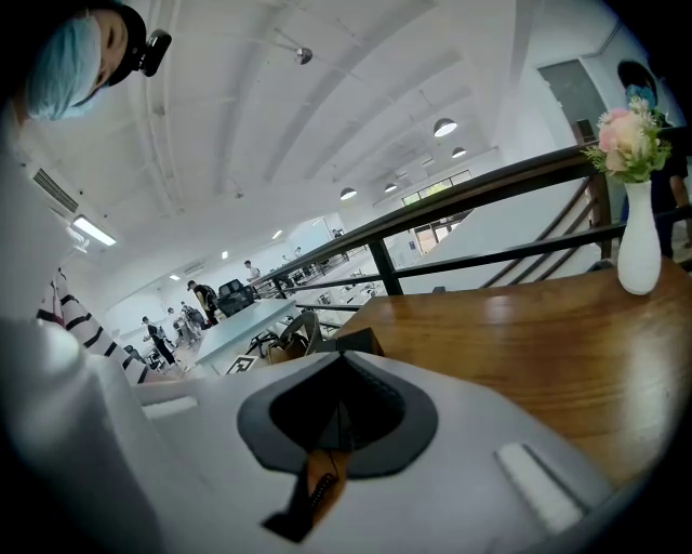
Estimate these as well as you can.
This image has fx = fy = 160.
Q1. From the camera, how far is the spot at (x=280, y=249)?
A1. 202.3 in

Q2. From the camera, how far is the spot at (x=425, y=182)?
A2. 198.4 in

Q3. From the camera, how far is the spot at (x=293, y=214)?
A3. 193.4 in

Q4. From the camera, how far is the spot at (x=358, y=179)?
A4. 222.9 in

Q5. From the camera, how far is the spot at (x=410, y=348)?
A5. 13.6 in

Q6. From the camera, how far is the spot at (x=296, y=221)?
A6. 196.6 in

